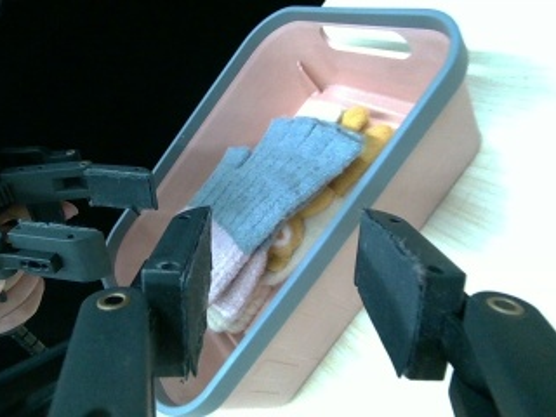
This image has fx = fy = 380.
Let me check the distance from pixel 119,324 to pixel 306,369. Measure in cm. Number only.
20.7
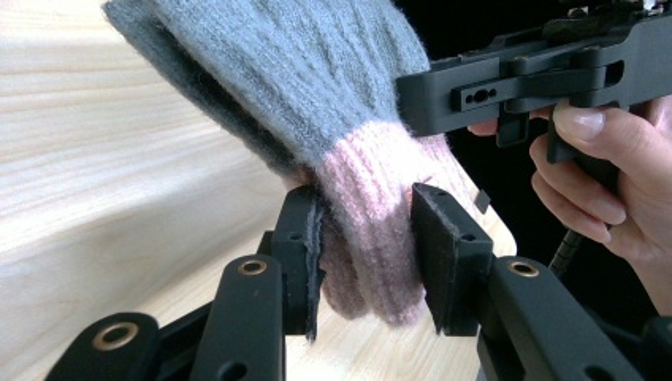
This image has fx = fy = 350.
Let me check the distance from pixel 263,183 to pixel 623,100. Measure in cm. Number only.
21.7
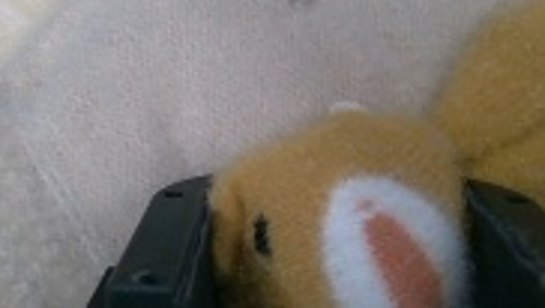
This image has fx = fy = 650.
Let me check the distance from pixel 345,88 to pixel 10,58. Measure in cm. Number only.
6.2
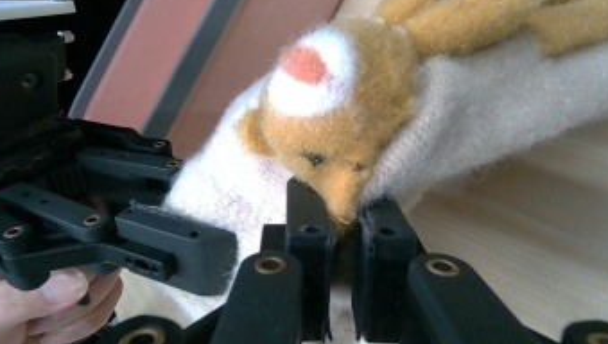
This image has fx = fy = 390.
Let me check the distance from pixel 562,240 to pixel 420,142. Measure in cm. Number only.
10.1
